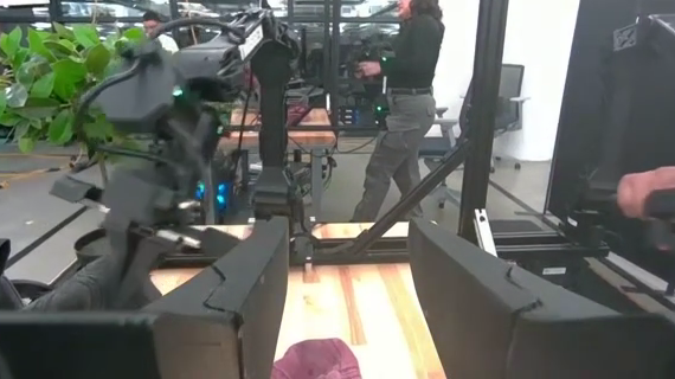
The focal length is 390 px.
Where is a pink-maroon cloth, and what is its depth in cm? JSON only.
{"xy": [320, 359], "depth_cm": 48.0}
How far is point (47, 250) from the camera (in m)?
2.462
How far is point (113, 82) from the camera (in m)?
0.317
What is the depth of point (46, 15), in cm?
404.0
